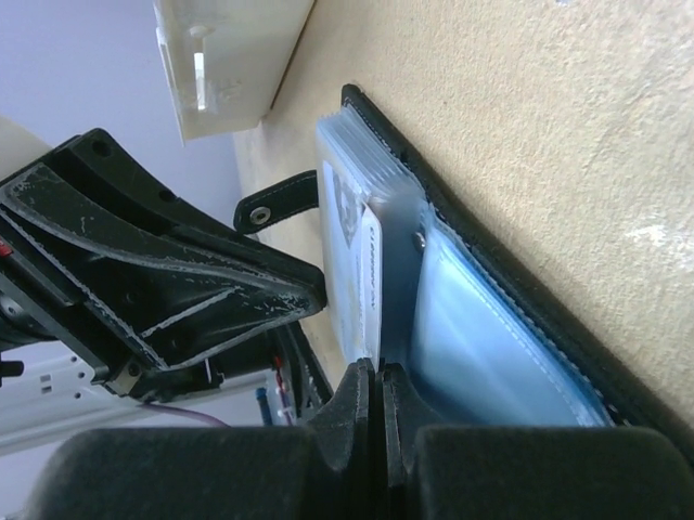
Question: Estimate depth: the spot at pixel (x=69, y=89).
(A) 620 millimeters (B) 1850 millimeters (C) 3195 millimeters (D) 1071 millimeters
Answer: A

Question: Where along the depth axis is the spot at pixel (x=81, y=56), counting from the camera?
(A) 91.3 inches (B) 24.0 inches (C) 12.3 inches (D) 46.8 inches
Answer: B

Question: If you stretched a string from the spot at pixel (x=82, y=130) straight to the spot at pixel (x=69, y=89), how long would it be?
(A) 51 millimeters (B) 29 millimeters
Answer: A

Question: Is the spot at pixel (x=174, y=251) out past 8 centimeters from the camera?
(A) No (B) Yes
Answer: B

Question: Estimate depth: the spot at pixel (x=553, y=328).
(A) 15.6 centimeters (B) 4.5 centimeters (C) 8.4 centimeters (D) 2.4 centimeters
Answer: C

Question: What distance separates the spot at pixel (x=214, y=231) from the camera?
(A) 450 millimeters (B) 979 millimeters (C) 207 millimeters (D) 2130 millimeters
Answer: C

